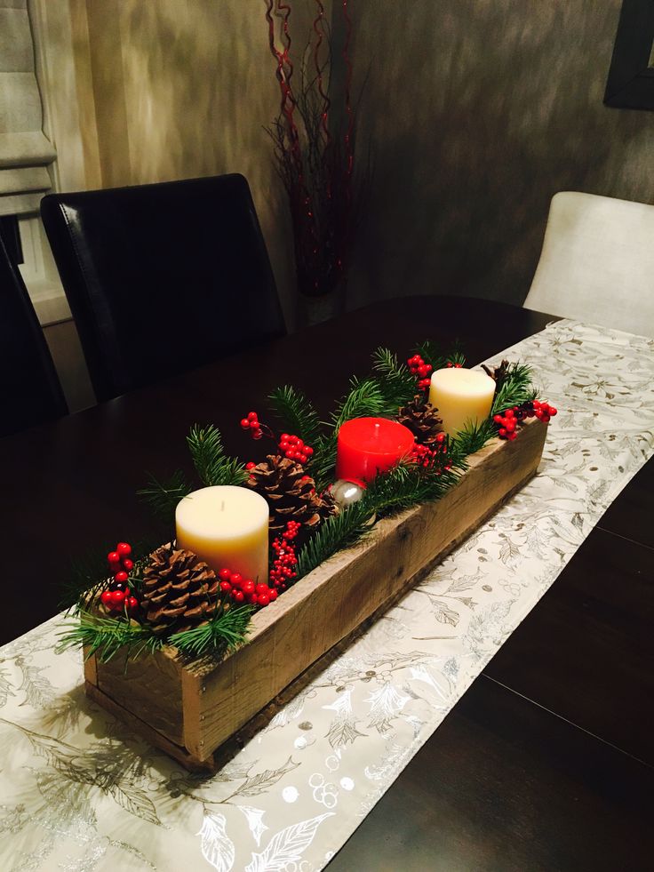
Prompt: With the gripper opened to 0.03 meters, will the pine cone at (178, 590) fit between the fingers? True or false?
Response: False

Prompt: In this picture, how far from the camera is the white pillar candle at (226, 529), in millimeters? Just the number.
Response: 960

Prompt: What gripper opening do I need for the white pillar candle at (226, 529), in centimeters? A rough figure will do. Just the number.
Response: 7

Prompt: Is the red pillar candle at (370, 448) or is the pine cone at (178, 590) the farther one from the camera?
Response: red pillar candle

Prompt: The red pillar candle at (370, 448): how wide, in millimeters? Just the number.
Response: 80

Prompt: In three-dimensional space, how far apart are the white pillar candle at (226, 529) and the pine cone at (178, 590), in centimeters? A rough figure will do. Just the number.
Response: 7

